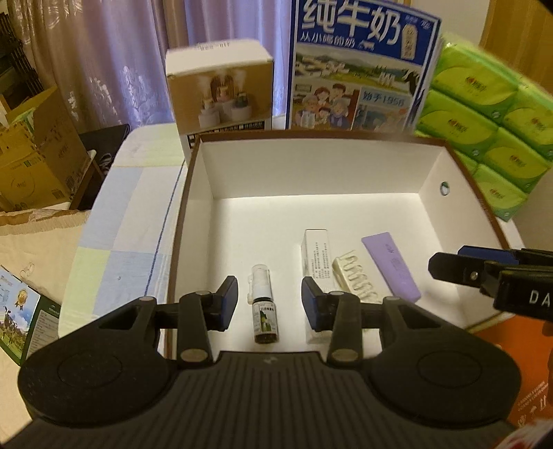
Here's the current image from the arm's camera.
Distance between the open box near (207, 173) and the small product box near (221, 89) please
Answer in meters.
About 0.109m

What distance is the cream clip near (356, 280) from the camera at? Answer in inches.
About 10.0in

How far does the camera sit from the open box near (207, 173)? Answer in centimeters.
About 32.6cm

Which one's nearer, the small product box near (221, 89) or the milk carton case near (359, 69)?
The small product box

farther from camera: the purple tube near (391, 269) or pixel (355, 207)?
Pixel (355, 207)

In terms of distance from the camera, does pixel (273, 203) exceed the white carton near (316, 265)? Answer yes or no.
Yes

